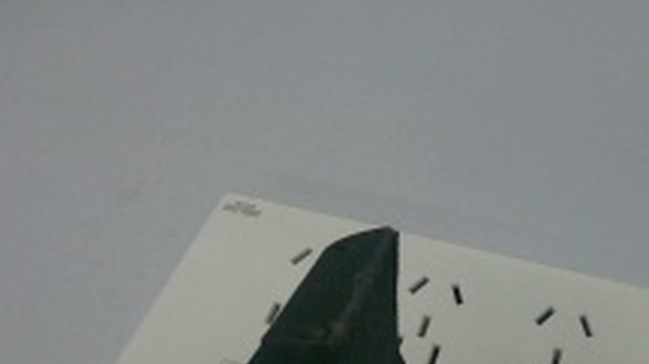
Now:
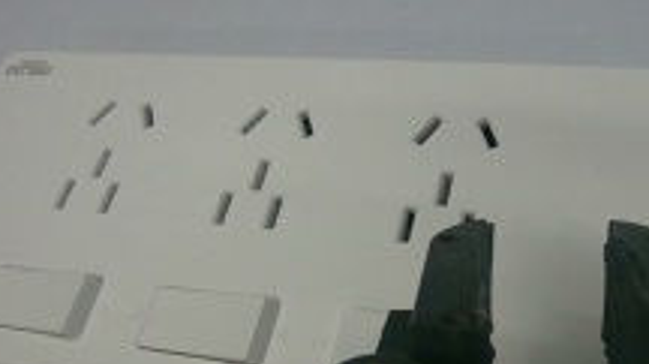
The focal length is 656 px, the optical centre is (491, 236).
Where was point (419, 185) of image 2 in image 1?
[538, 353]
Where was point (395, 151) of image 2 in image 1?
[521, 326]
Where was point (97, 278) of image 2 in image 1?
out of view
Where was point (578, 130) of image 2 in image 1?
[647, 335]
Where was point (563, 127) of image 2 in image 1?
[637, 331]
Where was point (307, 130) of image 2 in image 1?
[458, 299]
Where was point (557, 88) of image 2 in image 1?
[634, 302]
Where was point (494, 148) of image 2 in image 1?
[590, 337]
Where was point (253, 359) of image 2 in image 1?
out of view
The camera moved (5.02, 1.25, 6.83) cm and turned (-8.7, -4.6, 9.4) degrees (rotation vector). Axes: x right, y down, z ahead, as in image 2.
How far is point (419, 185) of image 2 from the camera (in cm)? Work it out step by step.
Same point in image 1: (538, 353)
Lens distortion: small
Corrected for the turn = (538, 353) rotated by (8.7, 4.6, -9.4) degrees = (601, 240)
Shift in x = 601 - 419 = 182 px
Pixels from centre = 601 - 491 = 110 px
Depth = (focal length * move right - pixels from centre * move ahead) / shift = (656 * 5.02 - 110 * 6.83) / 182 = (3293.12 - 751.3) / 182 = 2541.82 / 182 = 14.0 cm
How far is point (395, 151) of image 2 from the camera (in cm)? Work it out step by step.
Same point in image 1: (521, 326)
Lens distortion: small
Corrected for the turn = (521, 326) rotated by (8.7, 4.6, -9.4) degrees = (580, 216)
Shift in x = 580 - 395 = 185 px
Pixels from centre = 580 - 491 = 89 px
Depth = (focal length * move right - pixels from centre * move ahead) / shift = (656 * 5.02 - 89 * 6.83) / 185 = (3293.12 - 607.87) / 185 = 2685.25 / 185 = 14.5 cm
